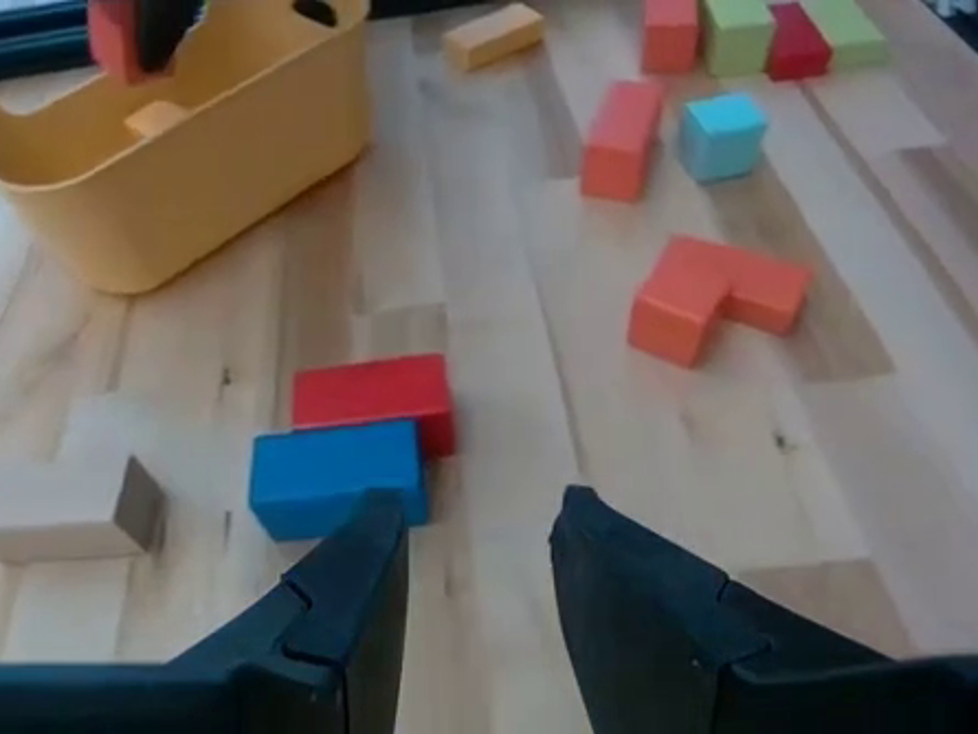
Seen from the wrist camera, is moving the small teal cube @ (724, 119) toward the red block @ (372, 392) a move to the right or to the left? Left.
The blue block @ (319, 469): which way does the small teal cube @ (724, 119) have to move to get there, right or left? Left.
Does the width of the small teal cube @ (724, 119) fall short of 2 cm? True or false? False.
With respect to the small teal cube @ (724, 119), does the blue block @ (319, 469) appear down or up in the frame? Down.
